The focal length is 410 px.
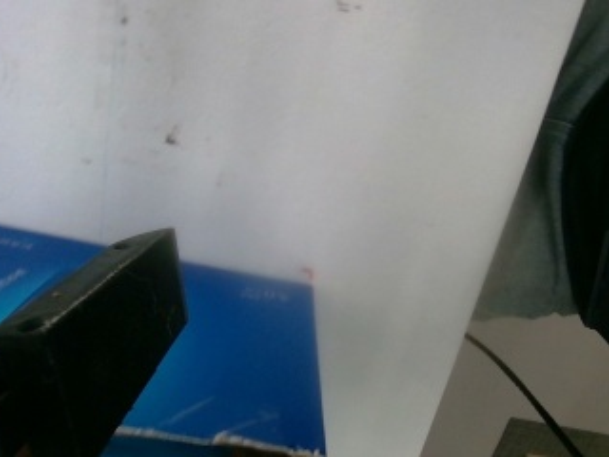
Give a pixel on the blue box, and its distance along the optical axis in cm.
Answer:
[227, 372], 20.5 cm

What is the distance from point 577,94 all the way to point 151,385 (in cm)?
43.8

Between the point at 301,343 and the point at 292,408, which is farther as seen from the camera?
the point at 301,343

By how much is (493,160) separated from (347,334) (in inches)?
7.05

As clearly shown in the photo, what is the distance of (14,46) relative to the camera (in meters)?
0.271

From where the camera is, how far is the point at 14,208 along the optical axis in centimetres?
30.2

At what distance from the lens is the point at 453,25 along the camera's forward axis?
0.269m

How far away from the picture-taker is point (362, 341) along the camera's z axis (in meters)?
0.342

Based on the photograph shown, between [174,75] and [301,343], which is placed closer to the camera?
[301,343]

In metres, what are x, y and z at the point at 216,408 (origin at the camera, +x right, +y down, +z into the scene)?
(-0.037, 0.077, 0.181)

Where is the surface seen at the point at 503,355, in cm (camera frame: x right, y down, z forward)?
(54.5, 34.7, 108.1)

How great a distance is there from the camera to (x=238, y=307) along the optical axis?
0.875ft

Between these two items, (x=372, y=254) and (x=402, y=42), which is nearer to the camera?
(x=402, y=42)

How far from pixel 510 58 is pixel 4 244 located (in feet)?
1.170

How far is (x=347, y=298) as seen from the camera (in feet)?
1.081

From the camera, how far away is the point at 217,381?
197mm

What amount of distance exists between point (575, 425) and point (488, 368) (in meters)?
0.372

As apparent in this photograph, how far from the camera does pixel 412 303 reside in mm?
333
